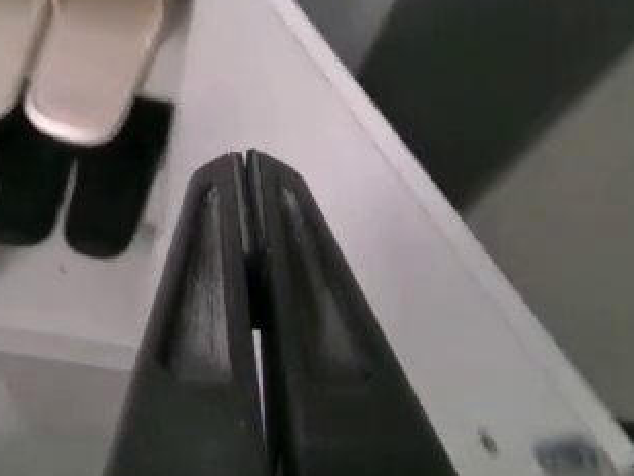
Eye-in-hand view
| point 25,76 distance from lens | 50.5 cm |
| distant one of point 103,220, point 7,403 | point 7,403 |
| direct distance point 33,460–point 7,403 | 9.3 cm |
| further back: point 130,325 or point 103,193 | point 130,325 |
| point 33,460 vs point 25,150 nearer | point 25,150 |
| point 103,220–point 130,325 distance | 24.7 cm |
